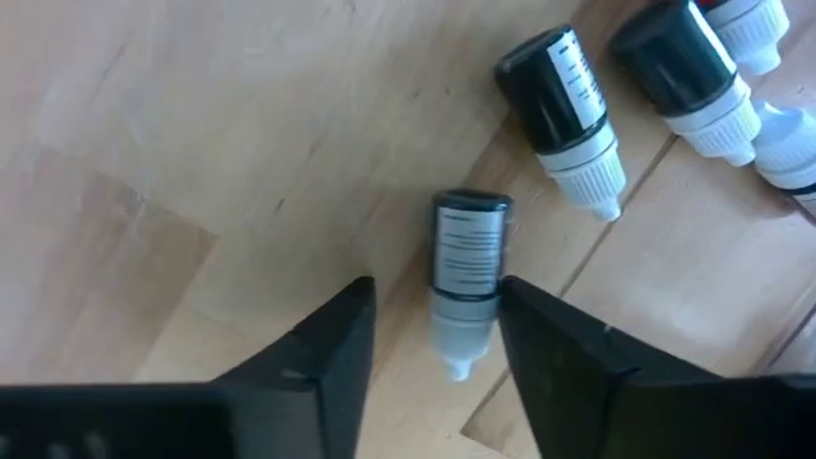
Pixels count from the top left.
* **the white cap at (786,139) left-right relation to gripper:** Right.
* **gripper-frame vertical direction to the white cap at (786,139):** Up.
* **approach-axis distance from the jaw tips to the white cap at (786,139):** 0.7 centimetres.
